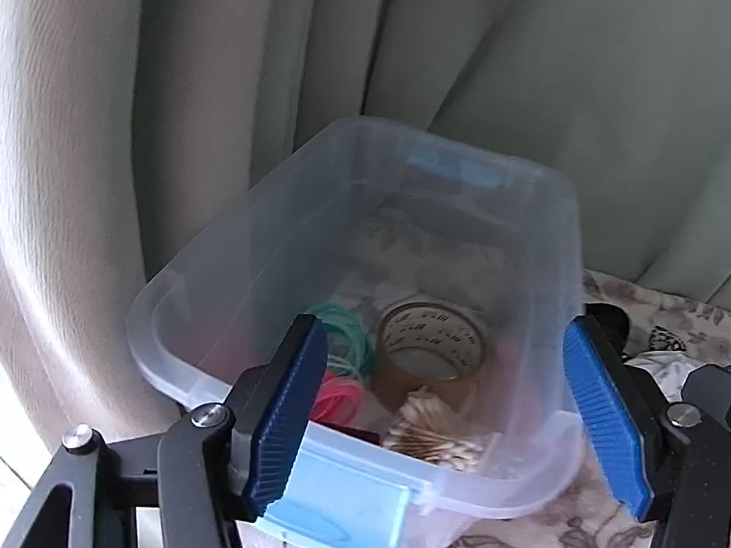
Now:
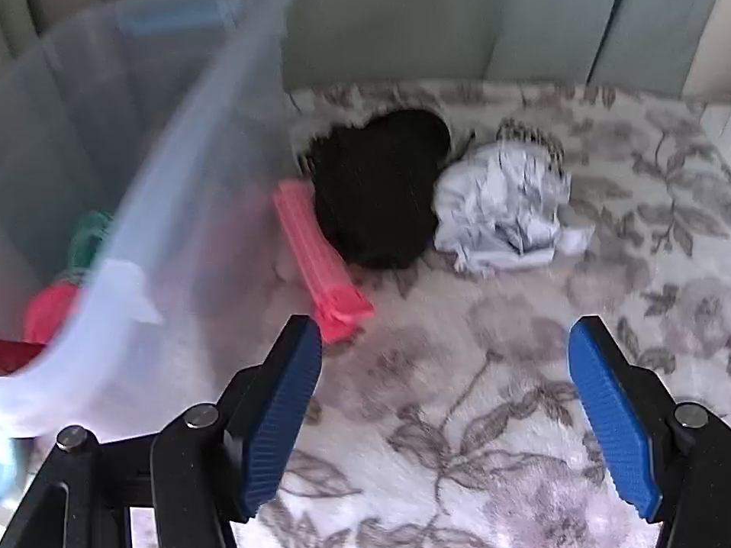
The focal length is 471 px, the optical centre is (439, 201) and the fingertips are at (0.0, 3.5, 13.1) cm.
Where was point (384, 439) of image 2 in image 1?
[557, 538]
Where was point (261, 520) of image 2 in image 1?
out of view
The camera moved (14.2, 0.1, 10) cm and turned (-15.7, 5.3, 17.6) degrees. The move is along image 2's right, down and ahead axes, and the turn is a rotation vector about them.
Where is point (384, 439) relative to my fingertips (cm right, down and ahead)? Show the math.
In image 1: (557, 538)
Lens distortion: too large to triangulate
Depth ≈ 22.6 cm
Right of the camera ≈ -2.9 cm
Down from the camera ≈ 12.6 cm
From the fingertips = (right, down, depth) - fingertips = (-2.9, 12.6, 22.6) - (0.0, 3.5, 13.1) = (-2.9, 9.1, 9.5) cm
Between the fingers? no
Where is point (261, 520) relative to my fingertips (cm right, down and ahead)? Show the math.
In image 1: out of view, so can't triangulate
Depth ≈ 18.7 cm
Right of the camera ≈ -9.1 cm
Down from the camera ≈ 16.2 cm
From the fingertips = (right, down, depth) - fingertips = (-9.1, 16.2, 18.7) - (0.0, 3.5, 13.1) = (-9.1, 12.7, 5.6) cm
Between the fingers? no
